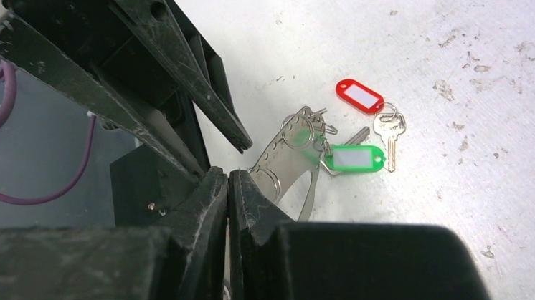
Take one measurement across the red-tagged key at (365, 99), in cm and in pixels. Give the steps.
Actual span ~ 4.9 cm
Edges: (338, 83), (382, 109)
Span in pixels = sqrt((382 - 338)**2 + (109 - 83)**2) = 51 px
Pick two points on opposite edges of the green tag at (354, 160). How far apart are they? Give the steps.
Actual span ~ 2.3 cm
Edges: (354, 145), (354, 171)
Span in pixels = 171 - 145 = 26 px
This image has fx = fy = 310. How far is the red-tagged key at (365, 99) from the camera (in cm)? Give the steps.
Depth = focal length * actual span / span in pixels = 310 * 4.9 / 51 = 29.8 cm
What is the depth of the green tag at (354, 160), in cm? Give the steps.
Depth = focal length * actual span / span in pixels = 310 * 2.3 / 26 = 27.4 cm
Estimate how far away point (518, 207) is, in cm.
21.0
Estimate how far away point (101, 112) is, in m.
0.157
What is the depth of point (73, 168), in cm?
44.8
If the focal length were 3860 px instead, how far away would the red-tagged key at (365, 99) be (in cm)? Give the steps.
Depth = focal length * actual span / span in pixels = 3860 * 4.9 / 51 = 370.9 cm
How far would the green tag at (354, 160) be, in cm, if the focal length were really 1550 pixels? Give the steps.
Depth = focal length * actual span / span in pixels = 1550 * 2.3 / 26 = 137.1 cm
